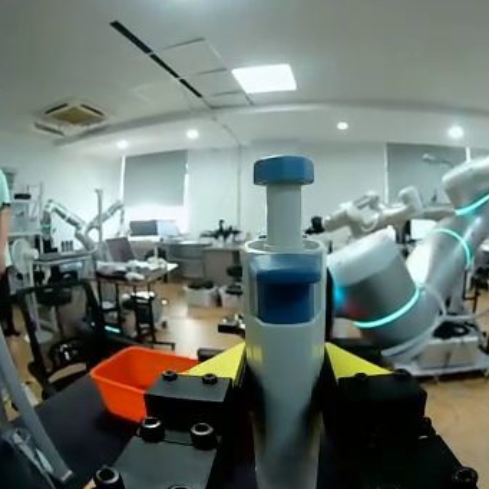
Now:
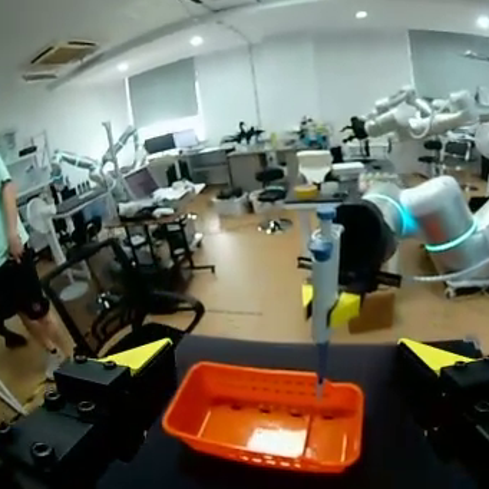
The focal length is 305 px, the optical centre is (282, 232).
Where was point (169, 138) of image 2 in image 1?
[153, 224]
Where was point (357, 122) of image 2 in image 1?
[317, 220]
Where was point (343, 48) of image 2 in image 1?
[324, 158]
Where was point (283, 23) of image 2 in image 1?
[271, 129]
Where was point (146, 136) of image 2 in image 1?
[132, 218]
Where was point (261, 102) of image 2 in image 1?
[243, 204]
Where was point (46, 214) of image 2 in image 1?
[28, 256]
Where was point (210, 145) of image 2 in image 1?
[189, 238]
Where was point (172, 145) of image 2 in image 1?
[155, 232]
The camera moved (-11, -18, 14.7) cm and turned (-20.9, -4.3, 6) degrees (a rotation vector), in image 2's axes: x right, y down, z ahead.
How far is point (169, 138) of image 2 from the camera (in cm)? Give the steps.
Match in image 1: (153, 224)
Lens distortion: too large to triangulate
Estimated depth ≈ 518.6 cm
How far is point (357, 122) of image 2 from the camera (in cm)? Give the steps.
Match in image 1: (317, 220)
Lens distortion: too large to triangulate
Estimated depth ≈ 159.8 cm
